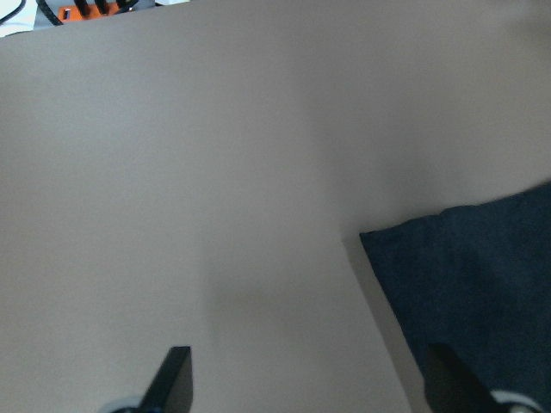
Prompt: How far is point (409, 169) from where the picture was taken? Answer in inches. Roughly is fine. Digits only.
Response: 10

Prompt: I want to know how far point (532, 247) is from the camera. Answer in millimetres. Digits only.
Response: 229

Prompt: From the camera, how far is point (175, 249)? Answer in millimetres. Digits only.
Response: 223

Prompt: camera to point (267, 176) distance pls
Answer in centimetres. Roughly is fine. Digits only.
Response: 24

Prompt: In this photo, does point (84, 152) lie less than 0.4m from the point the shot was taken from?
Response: yes

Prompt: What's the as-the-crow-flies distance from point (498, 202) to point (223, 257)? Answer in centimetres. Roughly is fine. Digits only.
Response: 17

